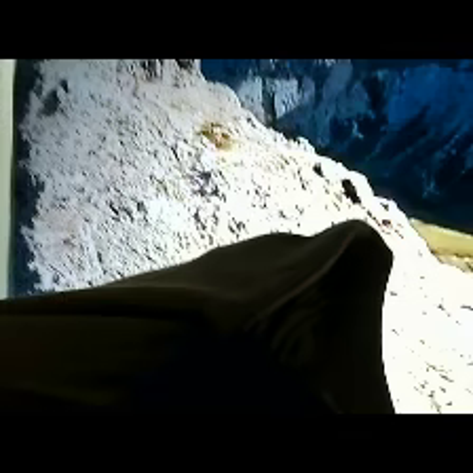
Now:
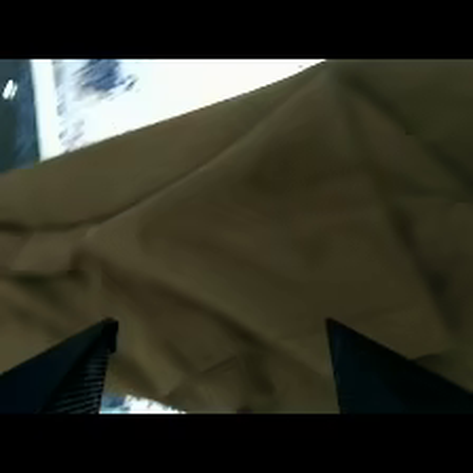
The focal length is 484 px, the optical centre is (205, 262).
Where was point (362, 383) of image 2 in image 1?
on the gripper
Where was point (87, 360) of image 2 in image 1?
on the gripper
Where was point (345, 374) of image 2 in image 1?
on the gripper
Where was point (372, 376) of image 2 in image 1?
on the gripper
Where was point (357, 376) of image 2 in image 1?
on the gripper
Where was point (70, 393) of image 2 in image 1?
on the gripper
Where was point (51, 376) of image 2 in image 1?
on the gripper
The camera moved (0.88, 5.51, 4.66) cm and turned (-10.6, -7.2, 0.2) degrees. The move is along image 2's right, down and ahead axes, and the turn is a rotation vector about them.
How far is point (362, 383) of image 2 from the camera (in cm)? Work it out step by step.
In image 1: it moves with the camera, so can't triangulate
Estimated depth ~ 13.5 cm
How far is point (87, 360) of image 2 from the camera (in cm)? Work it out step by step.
In image 1: it moves with the camera, so can't triangulate
Estimated depth ~ 13.8 cm
